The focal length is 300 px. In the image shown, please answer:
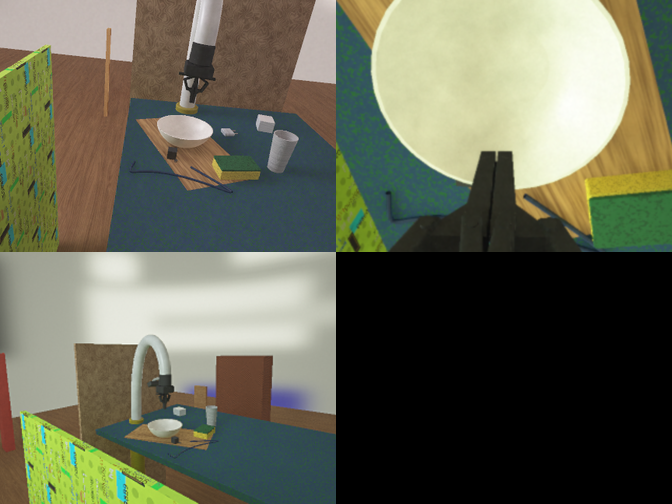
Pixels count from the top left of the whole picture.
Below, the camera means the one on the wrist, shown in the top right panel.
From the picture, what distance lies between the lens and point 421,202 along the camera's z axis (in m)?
0.363

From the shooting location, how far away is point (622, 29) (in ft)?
0.758

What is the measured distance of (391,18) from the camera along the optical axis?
0.629ft

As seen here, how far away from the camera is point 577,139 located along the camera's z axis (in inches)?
9.73

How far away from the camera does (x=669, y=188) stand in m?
0.282

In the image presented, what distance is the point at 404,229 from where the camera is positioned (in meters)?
0.393

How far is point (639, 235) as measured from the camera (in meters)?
0.310

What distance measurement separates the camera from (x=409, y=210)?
0.373 m
